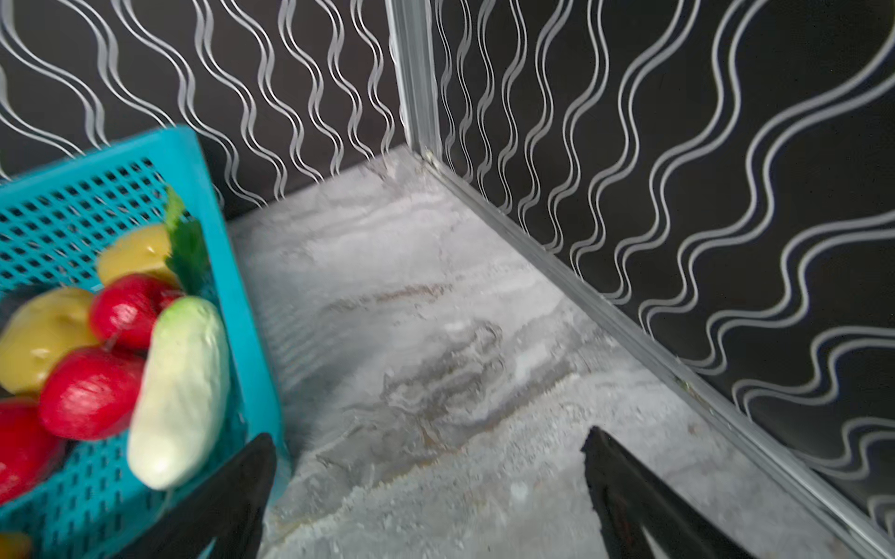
How far in front of the tool tip does the white-green radish sit along the gripper's axis, ignoring sideways offset? A rough figure will do. approximately 8 cm
how far sideways is the teal basket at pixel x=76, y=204 from the tool tip
A rough figure will do. left: 33 cm
Quick one: lateral offset from the jaws to the white-green radish? A rough figure will do. left: 16 cm
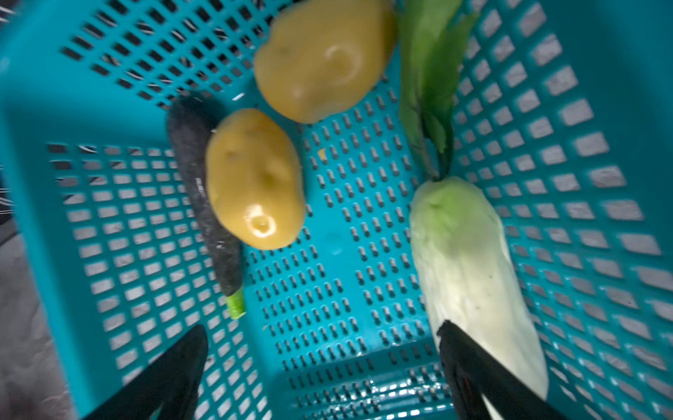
How far in front of the tool tip does the dark cucumber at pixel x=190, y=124 sit along the gripper's axis, ignoring sideways offset? A rough figure will do. approximately 12 cm
how far sideways is the green vegetable at pixel x=433, y=41 from the tool tip
A rough figure will do. right: 5 cm
Quick one: lateral offset from the jaws to the dark cucumber? A rough figure will do. left: 9 cm
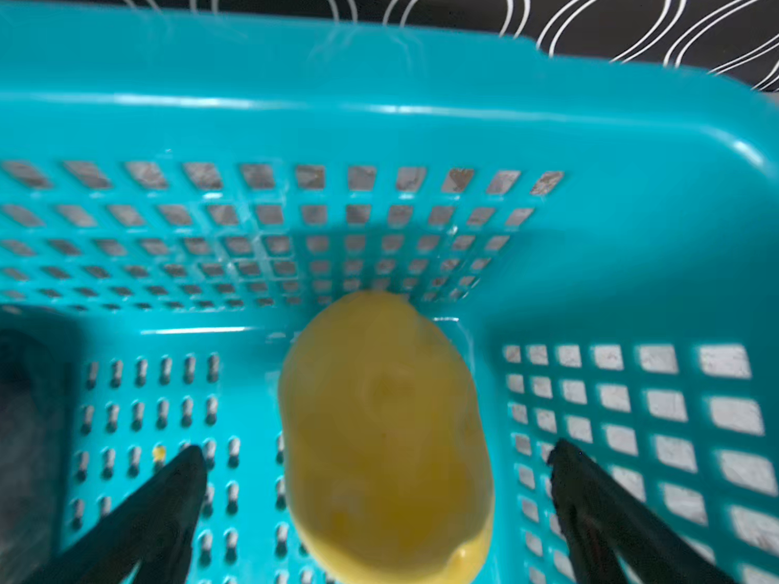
How far in front of the tool tip does the teal basket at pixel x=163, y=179 sit along the gripper's axis, ignoring sideways offset? A rough figure will do. approximately 1 cm
how far sideways is the teal basket from the tool tip
A rough figure will do. left: 4 cm
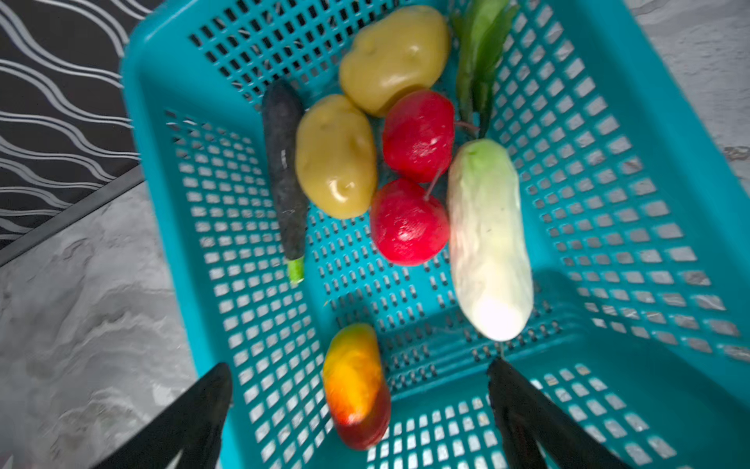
How far in front of the tool tip does the cucumber at pixel x=282, y=110 sit along the gripper's axis, ignoring sideways offset? A rough figure will do. approximately 18 cm
how far sideways is the cucumber at pixel x=282, y=110 from the tool tip
A rough figure will do. left: 6 cm
